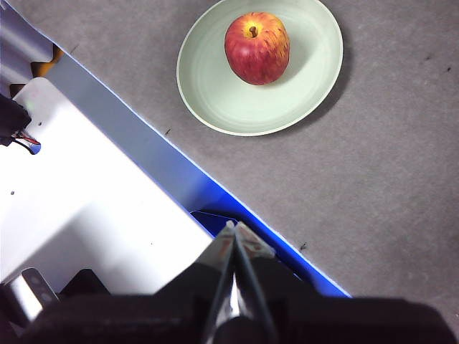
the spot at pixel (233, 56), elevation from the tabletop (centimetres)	5.8
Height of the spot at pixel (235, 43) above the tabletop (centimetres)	6.7
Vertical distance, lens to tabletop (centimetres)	35.6
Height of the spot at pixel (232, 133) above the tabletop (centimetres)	1.7
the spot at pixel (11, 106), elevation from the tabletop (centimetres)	3.6
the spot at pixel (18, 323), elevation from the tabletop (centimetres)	12.2
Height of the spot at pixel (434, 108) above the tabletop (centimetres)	0.0
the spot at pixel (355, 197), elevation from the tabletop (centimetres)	0.0
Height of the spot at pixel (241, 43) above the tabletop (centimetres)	7.0
